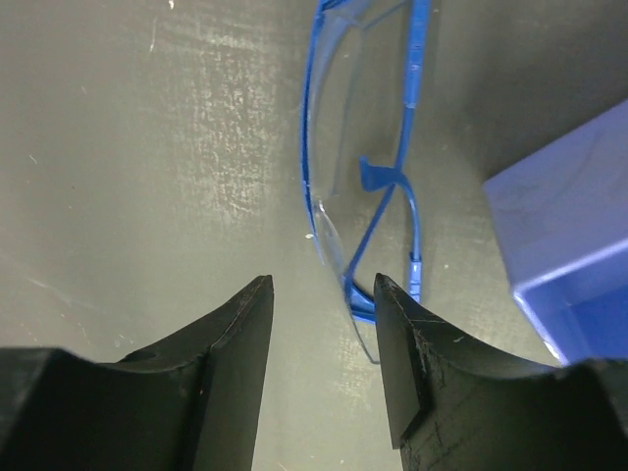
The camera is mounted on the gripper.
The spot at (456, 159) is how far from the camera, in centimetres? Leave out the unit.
14.7
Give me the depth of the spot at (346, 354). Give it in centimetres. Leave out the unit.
21.4
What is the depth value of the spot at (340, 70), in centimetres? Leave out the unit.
14.0
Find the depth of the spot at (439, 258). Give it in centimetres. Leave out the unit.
17.1
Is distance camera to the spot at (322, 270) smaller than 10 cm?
No
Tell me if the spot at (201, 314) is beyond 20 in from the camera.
No
